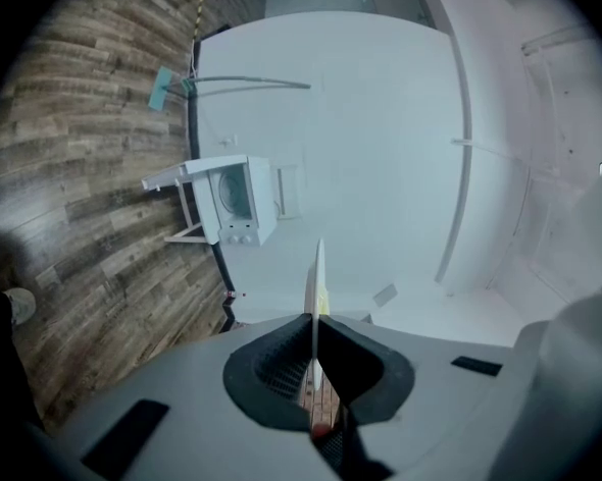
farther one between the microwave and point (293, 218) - point (293, 218)
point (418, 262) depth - 110.6 centimetres
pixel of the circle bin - circle bin not found
